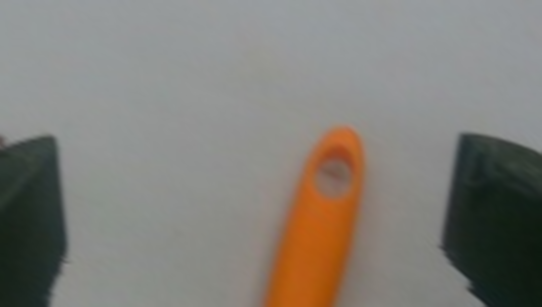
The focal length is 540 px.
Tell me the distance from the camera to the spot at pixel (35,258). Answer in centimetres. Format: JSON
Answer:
{"result_cm": 8.1}
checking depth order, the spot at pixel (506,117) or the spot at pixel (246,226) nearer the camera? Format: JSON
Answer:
{"result": "spot at pixel (246,226)"}
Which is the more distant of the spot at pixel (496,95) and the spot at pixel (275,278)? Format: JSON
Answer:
{"result": "spot at pixel (496,95)"}
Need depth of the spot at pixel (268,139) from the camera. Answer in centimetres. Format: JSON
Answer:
{"result_cm": 23.7}
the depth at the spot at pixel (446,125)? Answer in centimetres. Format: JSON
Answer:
{"result_cm": 24.8}
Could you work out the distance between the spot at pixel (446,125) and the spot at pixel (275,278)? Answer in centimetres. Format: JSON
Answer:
{"result_cm": 11.0}
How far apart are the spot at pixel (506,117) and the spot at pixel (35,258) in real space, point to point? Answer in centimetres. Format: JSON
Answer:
{"result_cm": 22.5}
